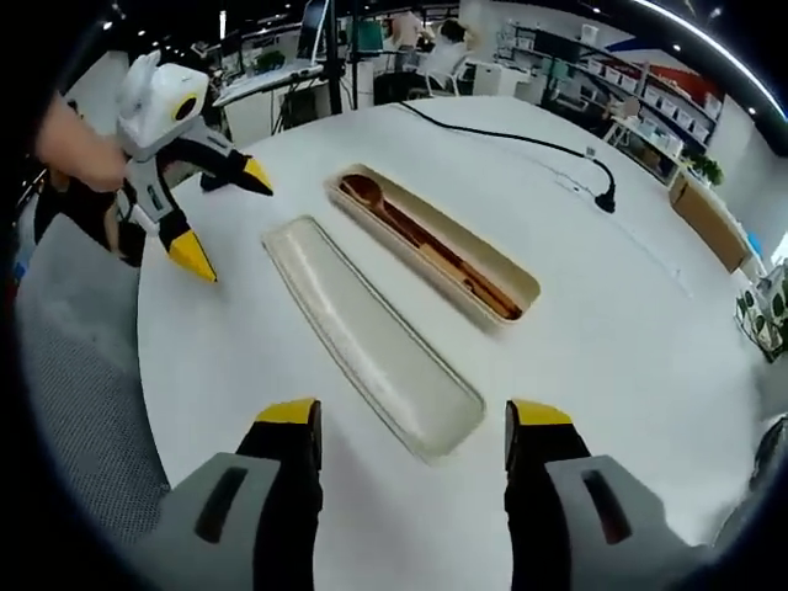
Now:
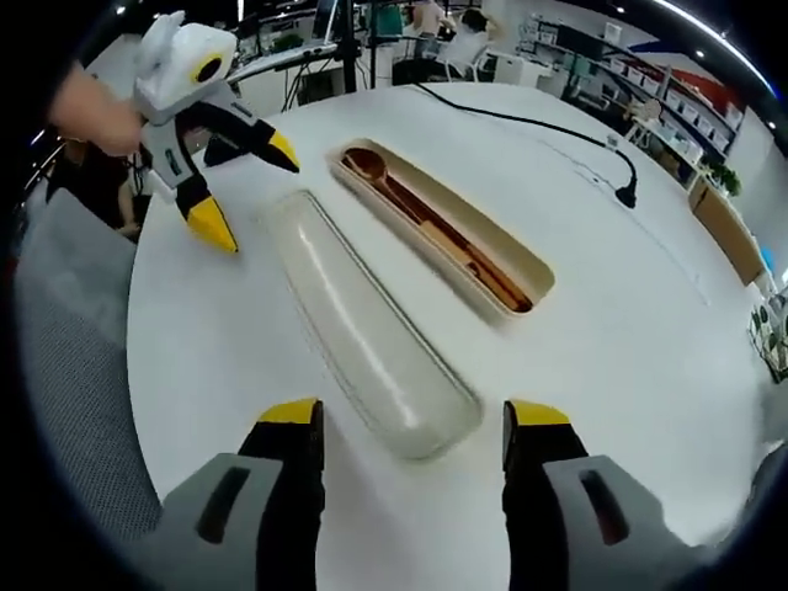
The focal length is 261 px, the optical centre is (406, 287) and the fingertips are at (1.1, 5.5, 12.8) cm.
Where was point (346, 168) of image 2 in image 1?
[345, 194]
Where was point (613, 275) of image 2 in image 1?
[595, 279]
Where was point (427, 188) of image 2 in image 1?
[422, 212]
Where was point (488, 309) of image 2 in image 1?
[482, 318]
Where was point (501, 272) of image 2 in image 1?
[493, 285]
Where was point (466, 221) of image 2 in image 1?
[458, 240]
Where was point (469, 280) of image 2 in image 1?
[464, 293]
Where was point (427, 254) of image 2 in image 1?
[426, 273]
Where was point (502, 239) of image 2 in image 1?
[492, 255]
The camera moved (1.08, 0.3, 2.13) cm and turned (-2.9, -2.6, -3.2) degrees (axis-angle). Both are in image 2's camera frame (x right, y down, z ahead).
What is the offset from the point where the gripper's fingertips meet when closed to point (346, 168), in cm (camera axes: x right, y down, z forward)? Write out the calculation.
Match in image 1: (345, 194)
Lens distortion: too large to triangulate
Depth ≈ 21.2 cm
Right of the camera ≈ -5.4 cm
Down from the camera ≈ -10.7 cm
From the fingertips = (right, down, depth) − fingertips = (-5.4, -10.7, 21.2) − (1.1, 5.5, 12.8) = (-6.5, -16.2, 8.4) cm
Between the fingers? no
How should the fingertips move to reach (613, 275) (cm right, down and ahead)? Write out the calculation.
Match in image 1: (595, 279)
Lens distortion: too large to triangulate
Depth ≈ 18.7 cm
Right of the camera ≈ 19.3 cm
Down from the camera ≈ -1.1 cm
From the fingertips = (right, down, depth) − fingertips = (19.3, -1.1, 18.7) − (1.1, 5.5, 12.8) = (18.2, -6.6, 5.9) cm
Between the fingers? no
